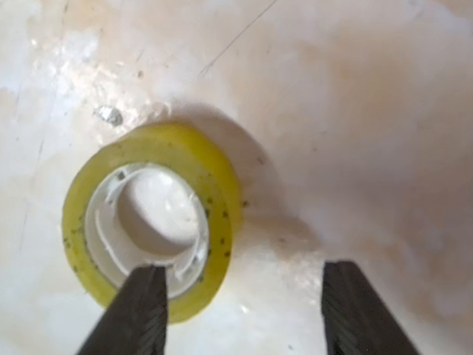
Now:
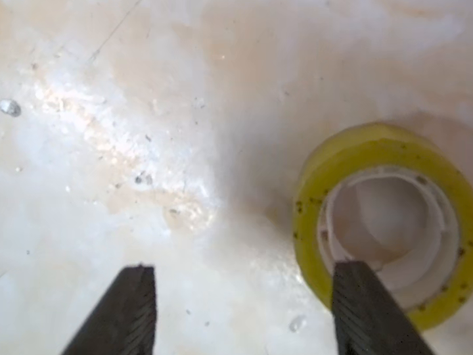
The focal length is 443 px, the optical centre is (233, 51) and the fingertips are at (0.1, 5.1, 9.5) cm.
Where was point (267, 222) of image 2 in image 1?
[386, 262]
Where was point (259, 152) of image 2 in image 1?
[382, 187]
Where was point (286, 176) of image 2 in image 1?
[412, 215]
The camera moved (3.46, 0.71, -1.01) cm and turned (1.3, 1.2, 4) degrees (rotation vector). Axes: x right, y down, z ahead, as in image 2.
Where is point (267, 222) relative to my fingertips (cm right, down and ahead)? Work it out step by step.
Same point in image 1: (386, 262)
Lens distortion: small
Without the rotation = (386, 262) rotated by (-1.3, -1.2, -4) degrees = (392, 262)
Parallax in x = 392 − 267 = 125 px
Pixels from centre = 392 − 233 = 159 px
Depth = (focal length × move right − pixels from centre × move ahead) ÷ parallax = (443 × 3.46 − 159 × (-1.01)) ÷ 125 = (1532.78 − (-160.59)) ÷ 125 = 1693.37 ÷ 125 = 13.5 cm
Right of the camera ≈ 1.0 cm
Down from the camera ≈ 4.9 cm
Offset = (right, down, depth) − fingertips = (1.0, 4.9, 13.5) − (0.1, 5.1, 9.5) = (0.9, -0.2, 4.0) cm
Between the fingers? no
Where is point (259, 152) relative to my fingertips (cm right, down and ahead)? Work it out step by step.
Same point in image 1: (382, 187)
Lens distortion: small
Without the rotation = (382, 187) rotated by (-1.3, -1.2, -4) degrees = (382, 187)
Parallax in x = 382 − 259 = 123 px
Pixels from centre = 382 − 233 = 149 px
Depth = (focal length × move right − pixels from centre × move ahead) ÷ parallax = (443 × 3.46 − 149 × (-1.01)) ÷ 123 = (1532.78 − (-150.49)) ÷ 123 = 1683.27 ÷ 123 = 13.7 cm
Right of the camera ≈ 0.8 cm
Down from the camera ≈ 2.9 cm
Offset = (right, down, depth) − fingertips = (0.8, 2.9, 13.7) − (0.1, 5.1, 9.5) = (0.7, -2.2, 4.2) cm
Between the fingers? no
